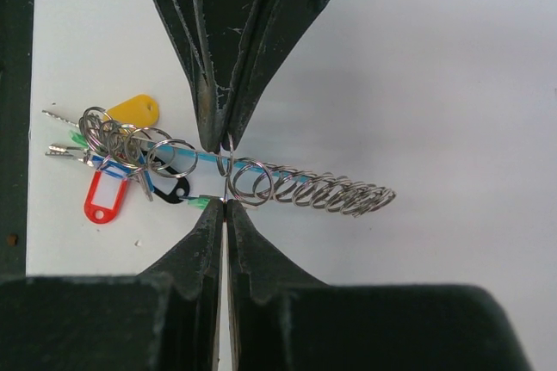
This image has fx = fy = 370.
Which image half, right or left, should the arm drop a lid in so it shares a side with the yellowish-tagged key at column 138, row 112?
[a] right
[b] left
b
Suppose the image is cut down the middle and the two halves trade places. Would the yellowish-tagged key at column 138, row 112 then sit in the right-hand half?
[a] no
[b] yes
b
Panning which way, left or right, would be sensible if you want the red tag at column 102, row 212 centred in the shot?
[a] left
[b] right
a
